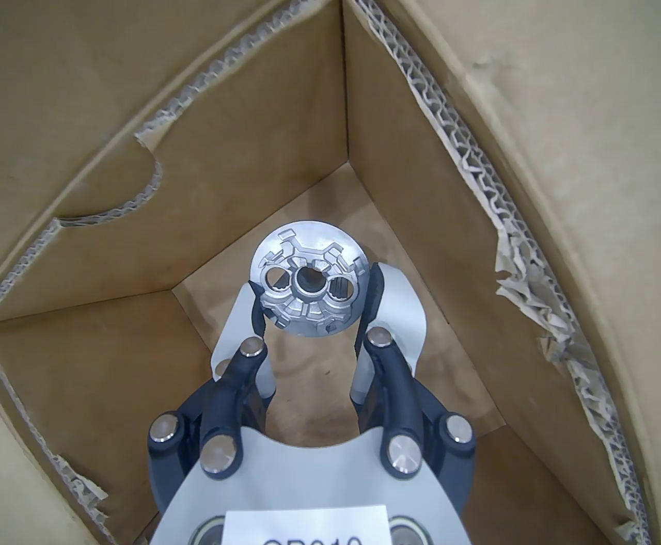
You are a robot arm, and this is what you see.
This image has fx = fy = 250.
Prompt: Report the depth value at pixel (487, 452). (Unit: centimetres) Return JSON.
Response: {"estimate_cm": 21.8}

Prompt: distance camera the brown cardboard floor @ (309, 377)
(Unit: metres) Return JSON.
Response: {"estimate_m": 0.249}

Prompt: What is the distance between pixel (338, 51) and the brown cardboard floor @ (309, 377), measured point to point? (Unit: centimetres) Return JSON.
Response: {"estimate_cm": 24.8}

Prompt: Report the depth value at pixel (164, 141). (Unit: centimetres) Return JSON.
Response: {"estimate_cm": 9.4}

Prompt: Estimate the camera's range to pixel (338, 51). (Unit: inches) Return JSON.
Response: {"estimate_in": 3.9}

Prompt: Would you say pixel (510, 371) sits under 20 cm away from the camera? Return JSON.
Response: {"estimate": true}

